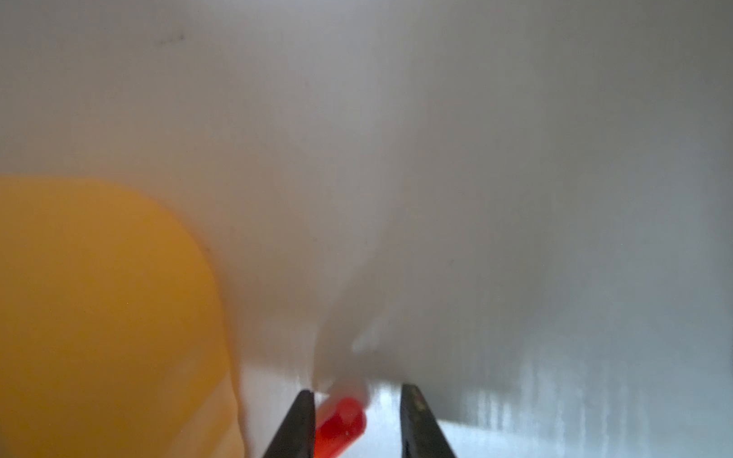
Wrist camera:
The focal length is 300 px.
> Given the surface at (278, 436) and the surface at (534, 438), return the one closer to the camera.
The surface at (278, 436) is the nearer one.
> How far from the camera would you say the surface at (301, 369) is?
The surface at (301, 369) sits about 10.3 cm away.
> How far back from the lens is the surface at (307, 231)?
Somewhere near 9.4 cm.
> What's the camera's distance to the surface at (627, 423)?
That's 8.7 cm.
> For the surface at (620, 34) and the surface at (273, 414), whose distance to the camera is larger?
The surface at (273, 414) is the farther one.
